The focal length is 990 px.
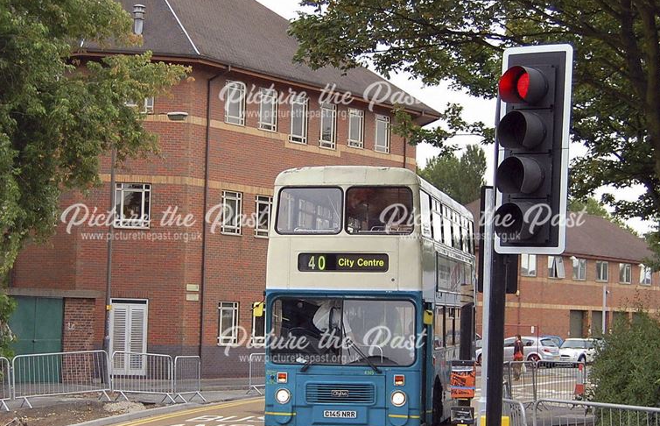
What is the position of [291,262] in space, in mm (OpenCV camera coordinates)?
(-622, 791, 15747)

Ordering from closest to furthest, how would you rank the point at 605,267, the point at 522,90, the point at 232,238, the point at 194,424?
the point at 522,90 → the point at 194,424 → the point at 232,238 → the point at 605,267

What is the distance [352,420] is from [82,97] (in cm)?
1081

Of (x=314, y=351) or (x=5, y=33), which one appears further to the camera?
(x=5, y=33)

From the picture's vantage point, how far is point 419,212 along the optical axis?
15.6 metres

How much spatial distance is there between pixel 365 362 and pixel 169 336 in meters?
18.2

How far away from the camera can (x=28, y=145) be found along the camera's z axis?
2190cm

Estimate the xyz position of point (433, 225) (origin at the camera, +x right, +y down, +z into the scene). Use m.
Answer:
(1.77, 0.22, 16.82)

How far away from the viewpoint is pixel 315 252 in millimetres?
15704

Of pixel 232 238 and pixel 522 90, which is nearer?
pixel 522 90

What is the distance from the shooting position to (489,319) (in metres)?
6.77

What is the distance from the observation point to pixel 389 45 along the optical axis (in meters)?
16.5

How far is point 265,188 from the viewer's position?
117 ft

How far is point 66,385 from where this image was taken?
70.7ft

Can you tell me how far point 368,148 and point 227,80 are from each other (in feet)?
23.3

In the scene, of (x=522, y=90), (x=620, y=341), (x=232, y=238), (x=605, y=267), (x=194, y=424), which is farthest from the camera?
(x=605, y=267)

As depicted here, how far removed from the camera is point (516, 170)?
6385 millimetres

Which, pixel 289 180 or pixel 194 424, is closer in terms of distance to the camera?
pixel 289 180

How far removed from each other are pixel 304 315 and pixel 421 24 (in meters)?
5.02

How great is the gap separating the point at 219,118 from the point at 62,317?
8.56 m

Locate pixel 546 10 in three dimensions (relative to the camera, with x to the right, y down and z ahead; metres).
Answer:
(3.75, -3.50, 17.10)

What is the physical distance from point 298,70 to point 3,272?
17.7 metres

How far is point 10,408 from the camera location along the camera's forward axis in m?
19.9
